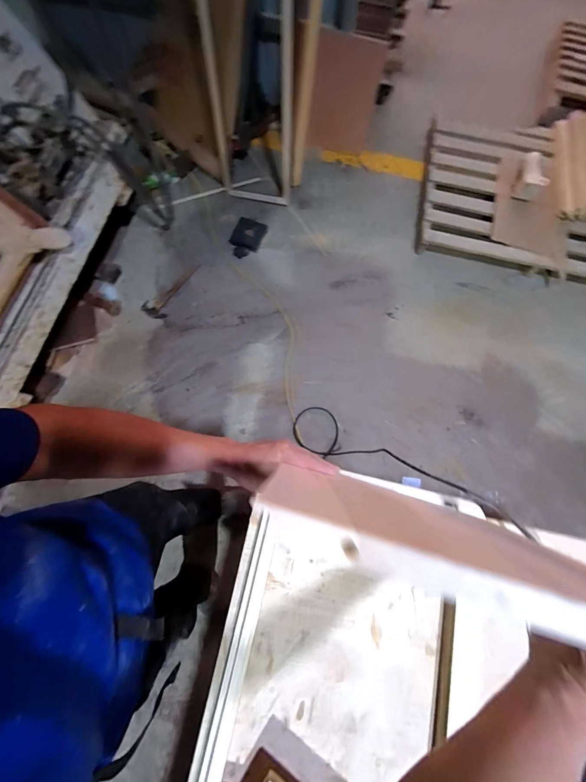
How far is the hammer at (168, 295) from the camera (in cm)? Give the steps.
Edges: (141, 310), (198, 269)
Physical size across the view ≈ 34.8 cm
Size in the image = √((198 − 141)² + (310 − 269)²) = 70 px
Focal length ≈ 300 px
Depth = focal length × physical size ÷ size in the image = 300 × 34.8 ÷ 70 = 149.1 cm
